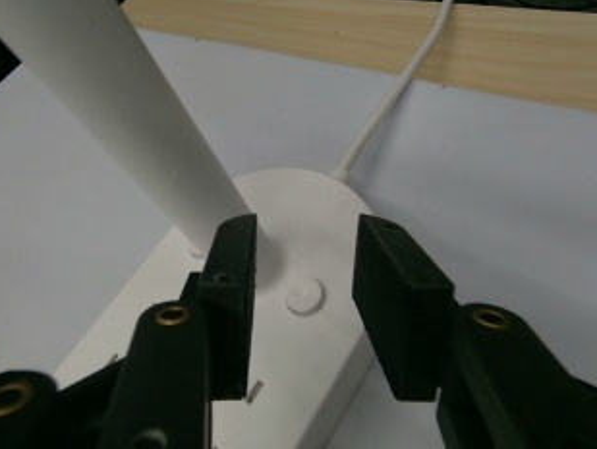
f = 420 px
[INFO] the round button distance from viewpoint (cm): 15
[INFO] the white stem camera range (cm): 9
